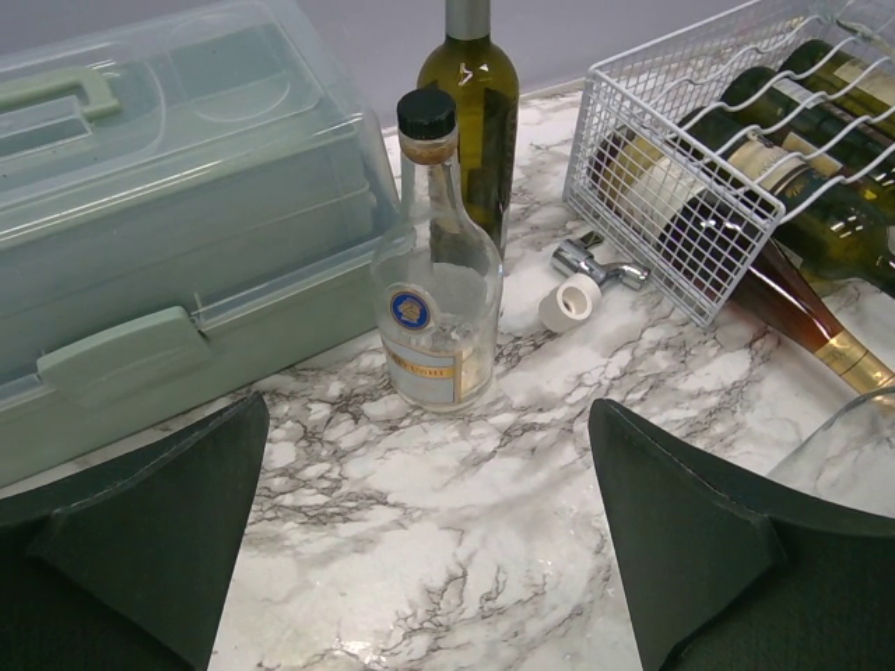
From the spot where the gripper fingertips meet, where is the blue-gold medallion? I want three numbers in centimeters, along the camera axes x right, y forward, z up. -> (-1.8, 18.7, 3.6)
